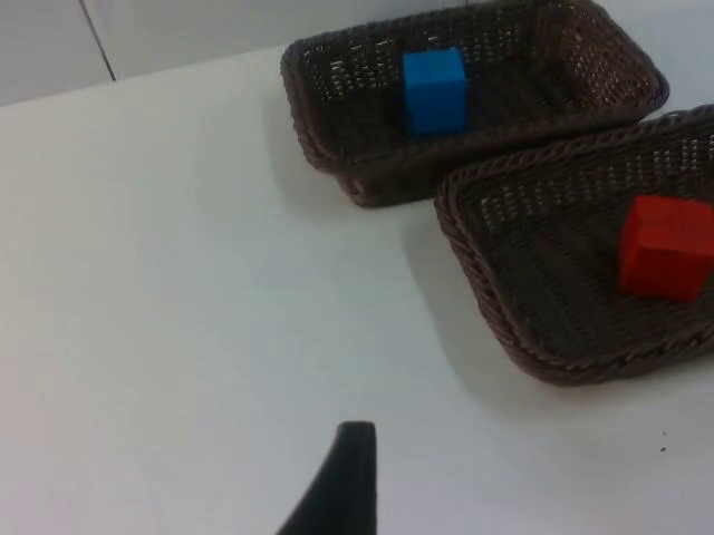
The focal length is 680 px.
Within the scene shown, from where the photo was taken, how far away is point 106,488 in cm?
42.9

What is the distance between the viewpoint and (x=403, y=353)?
0.476 meters

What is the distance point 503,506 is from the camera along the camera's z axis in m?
0.402

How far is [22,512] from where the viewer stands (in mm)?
423

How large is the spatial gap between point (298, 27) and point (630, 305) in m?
0.470

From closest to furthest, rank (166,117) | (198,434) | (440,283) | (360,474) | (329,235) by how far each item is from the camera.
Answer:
(360,474) < (198,434) < (440,283) < (329,235) < (166,117)

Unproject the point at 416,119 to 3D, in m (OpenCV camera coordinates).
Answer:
(0.048, -0.138, 0.588)

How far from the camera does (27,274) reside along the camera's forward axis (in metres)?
0.555

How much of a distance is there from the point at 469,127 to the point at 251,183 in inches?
7.83

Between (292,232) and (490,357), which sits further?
(292,232)

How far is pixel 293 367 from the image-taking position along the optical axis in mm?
476

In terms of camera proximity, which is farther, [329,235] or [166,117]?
[166,117]

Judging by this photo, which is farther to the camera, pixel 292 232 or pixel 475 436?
pixel 292 232

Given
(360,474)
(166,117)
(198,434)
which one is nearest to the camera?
(360,474)

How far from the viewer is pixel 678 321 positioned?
1.517 ft

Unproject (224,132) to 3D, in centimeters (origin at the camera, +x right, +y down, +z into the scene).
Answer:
(-13.1, -14.2, 65.9)

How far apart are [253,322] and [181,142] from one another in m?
0.239

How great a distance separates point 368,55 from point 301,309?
26.4cm

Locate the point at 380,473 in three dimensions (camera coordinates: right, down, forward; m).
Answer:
(0.003, 0.027, 0.095)

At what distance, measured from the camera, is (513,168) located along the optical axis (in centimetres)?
50.3

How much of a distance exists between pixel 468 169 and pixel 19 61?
1.558 ft

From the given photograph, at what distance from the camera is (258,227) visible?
0.570 meters

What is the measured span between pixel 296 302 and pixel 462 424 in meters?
0.156
